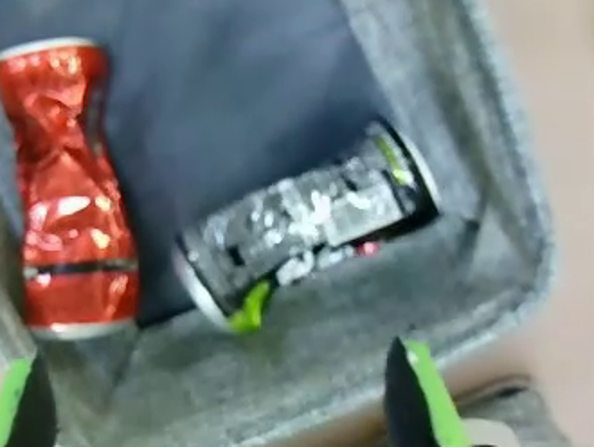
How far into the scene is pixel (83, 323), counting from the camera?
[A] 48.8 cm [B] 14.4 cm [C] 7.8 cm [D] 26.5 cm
[D] 26.5 cm
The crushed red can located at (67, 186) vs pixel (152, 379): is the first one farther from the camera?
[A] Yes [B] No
[B] No
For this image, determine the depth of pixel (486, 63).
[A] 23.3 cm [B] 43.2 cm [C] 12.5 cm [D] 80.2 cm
[A] 23.3 cm
